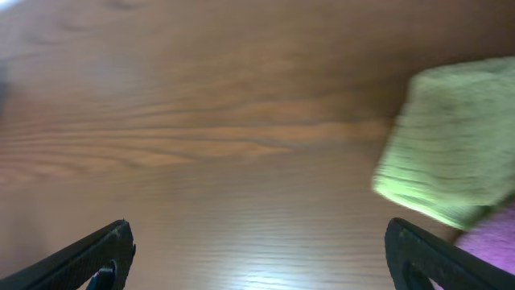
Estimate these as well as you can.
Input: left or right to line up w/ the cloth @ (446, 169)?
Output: My answer: right.
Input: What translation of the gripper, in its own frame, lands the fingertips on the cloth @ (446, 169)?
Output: It's 5.3 inches to the right, 0.8 inches down and 3.5 inches forward in the gripper's frame.
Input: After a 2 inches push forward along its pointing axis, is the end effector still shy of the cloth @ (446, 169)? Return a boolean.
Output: True
